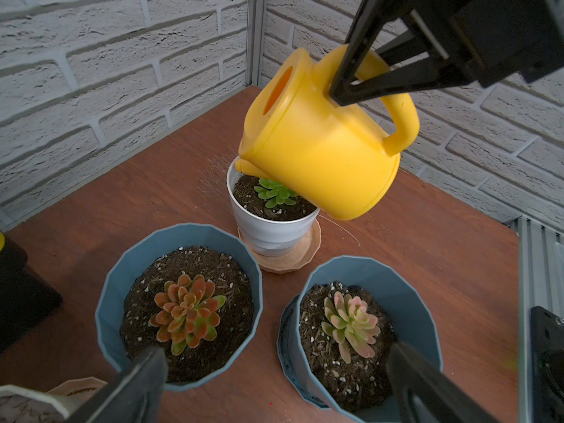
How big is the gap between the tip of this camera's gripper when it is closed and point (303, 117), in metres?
0.146

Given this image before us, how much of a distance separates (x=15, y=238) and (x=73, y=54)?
0.862ft

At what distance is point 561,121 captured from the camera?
0.419 meters

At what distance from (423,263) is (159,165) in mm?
520

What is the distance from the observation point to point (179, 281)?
0.773 feet

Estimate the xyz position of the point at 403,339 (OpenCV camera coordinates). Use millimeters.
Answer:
(131, 131, 255)

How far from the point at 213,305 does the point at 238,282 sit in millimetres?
37

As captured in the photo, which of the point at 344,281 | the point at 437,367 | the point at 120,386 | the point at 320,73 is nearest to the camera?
the point at 120,386

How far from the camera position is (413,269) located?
0.421 m

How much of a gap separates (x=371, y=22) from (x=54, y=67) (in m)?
0.421

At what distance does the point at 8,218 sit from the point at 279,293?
433 mm

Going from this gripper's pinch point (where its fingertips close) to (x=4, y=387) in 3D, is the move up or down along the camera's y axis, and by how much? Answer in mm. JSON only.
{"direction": "down", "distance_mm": 63}

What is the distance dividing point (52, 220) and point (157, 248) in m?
0.250

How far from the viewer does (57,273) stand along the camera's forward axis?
0.325 metres

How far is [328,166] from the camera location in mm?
198

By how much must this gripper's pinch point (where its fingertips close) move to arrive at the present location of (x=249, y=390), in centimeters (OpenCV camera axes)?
(-3.8, 14.8, 18.5)

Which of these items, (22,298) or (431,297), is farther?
(431,297)

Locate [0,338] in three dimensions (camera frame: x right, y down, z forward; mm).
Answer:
(-306, 129, 249)

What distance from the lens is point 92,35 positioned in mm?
347

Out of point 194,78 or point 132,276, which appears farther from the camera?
point 194,78

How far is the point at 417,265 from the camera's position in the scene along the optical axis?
1.402 ft

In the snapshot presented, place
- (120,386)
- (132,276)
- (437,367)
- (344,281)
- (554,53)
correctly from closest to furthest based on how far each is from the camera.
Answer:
(120,386), (554,53), (437,367), (132,276), (344,281)

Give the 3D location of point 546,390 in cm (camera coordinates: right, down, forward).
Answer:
(36.4, 23.1, 32.4)

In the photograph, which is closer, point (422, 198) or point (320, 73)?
point (320, 73)

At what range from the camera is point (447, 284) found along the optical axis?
41.6 centimetres

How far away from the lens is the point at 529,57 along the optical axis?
0.320ft

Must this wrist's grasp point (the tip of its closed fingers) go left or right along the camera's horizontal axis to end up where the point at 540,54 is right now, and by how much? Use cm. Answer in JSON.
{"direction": "right", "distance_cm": 10.2}
